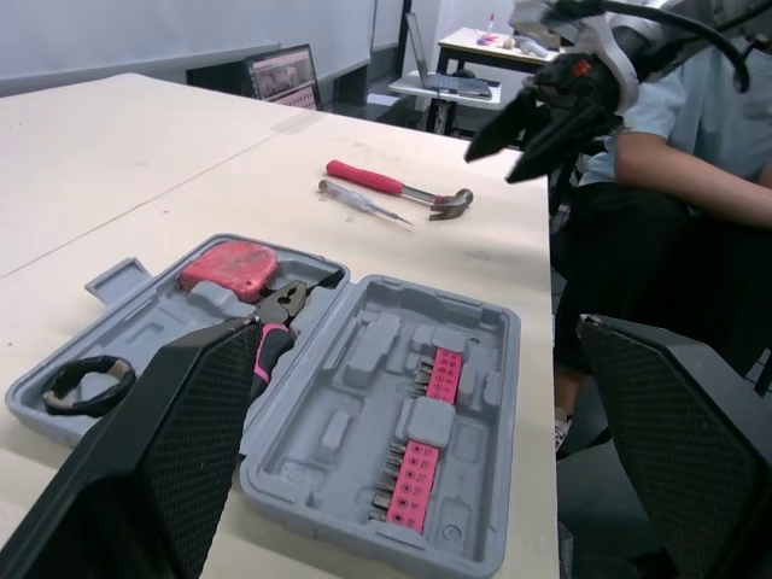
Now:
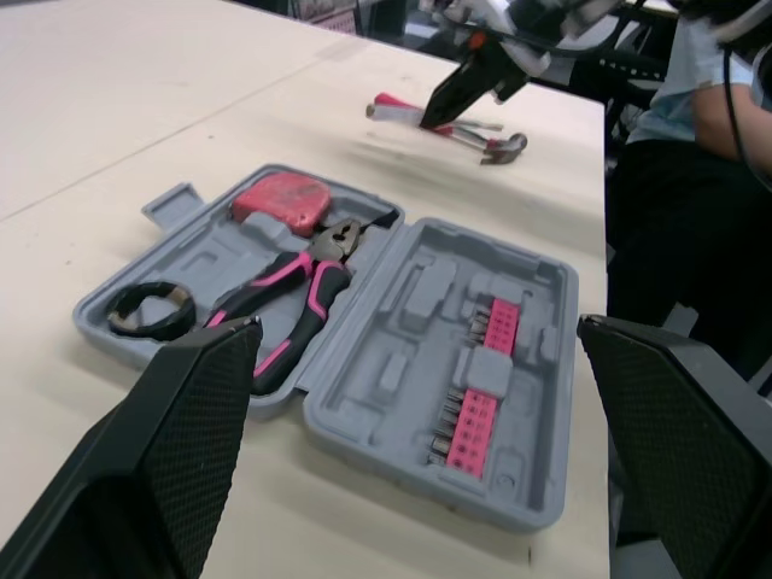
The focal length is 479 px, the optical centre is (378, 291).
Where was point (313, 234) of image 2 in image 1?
[259, 299]
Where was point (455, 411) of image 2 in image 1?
[398, 464]
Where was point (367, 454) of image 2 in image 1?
[305, 515]
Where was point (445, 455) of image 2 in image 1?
[386, 510]
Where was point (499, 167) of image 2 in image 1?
[447, 221]
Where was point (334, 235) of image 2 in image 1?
[280, 298]
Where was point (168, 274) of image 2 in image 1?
[111, 348]
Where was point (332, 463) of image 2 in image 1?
[273, 529]
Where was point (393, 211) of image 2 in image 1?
[339, 271]
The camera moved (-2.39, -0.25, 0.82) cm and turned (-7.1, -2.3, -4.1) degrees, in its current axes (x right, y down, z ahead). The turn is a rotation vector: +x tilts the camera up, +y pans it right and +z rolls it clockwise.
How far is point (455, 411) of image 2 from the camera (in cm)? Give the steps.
Same point in image 1: (398, 464)
Lens distortion: small
With the camera's turn undone = (398, 464) rotated by (7.1, 2.3, 4.1) degrees = (406, 401)
Parallax in x = 406 - 455 = -49 px
Pixels from centre = 406 - 378 = 28 px
Depth = (focal length * move right - pixels from centre * move ahead) / parallax = (479 * (-2.39) - 28 * 0.82) / (-49) = (-1144.81 - 22.96) / (-49) = -1167.77 / (-49) = 23.8 cm
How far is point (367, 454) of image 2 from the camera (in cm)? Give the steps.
Same point in image 1: (305, 515)
Lens distortion: small
With the camera's turn undone = (305, 515) rotated by (7.1, 2.3, 4.1) degrees = (315, 441)
Parallax in x = 315 - 367 = -52 px
Pixels from centre = 315 - 378 = -63 px
Depth = (focal length * move right - pixels from centre * move ahead) / parallax = (479 * (-2.39) - (-63) * 0.82) / (-52) = (-1144.81 - (-51.66)) / (-52) = -1093.15 / (-52) = 21.0 cm
